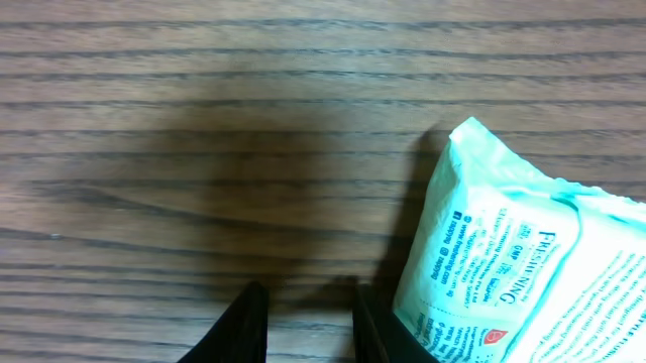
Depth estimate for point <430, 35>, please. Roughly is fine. 9 centimetres
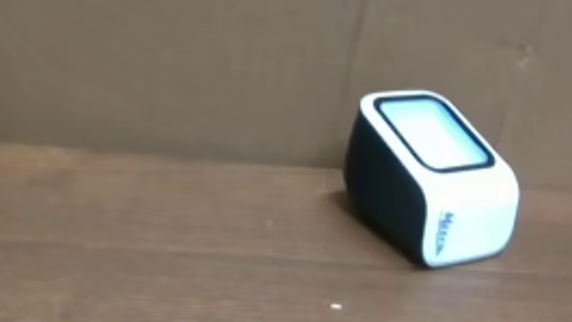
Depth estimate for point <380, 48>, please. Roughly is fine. 62 centimetres
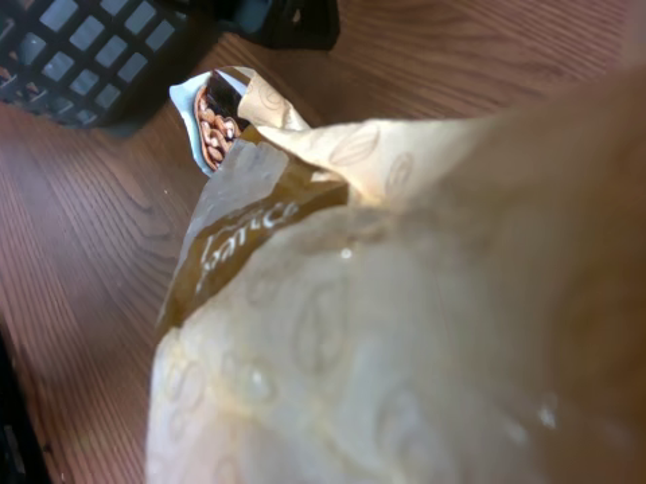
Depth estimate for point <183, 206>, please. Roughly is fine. 39 centimetres
